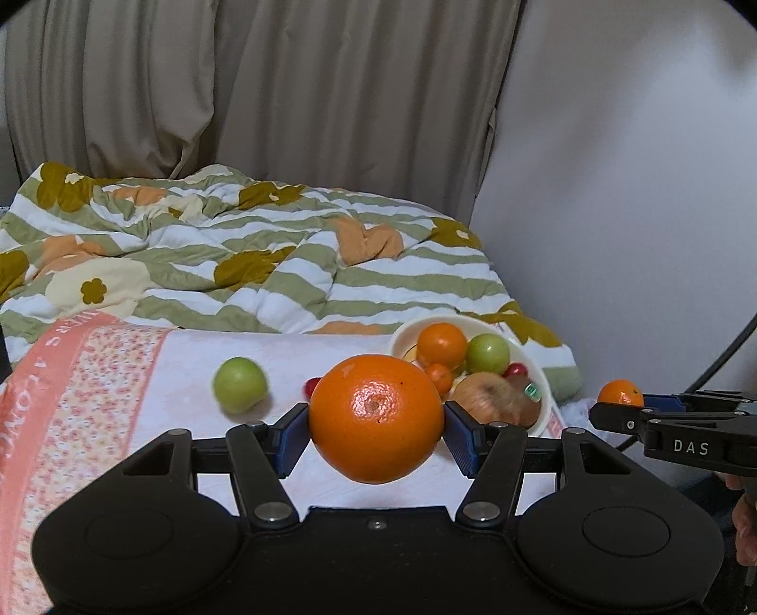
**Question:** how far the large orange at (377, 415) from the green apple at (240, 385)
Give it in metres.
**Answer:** ~0.210 m

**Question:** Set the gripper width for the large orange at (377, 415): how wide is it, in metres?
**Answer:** About 0.052 m across.

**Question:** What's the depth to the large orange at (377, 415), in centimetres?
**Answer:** I'd say 12.8 cm.

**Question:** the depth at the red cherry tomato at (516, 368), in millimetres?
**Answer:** It's 405 mm away.

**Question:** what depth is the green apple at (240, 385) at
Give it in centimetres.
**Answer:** About 29.7 cm from the camera.

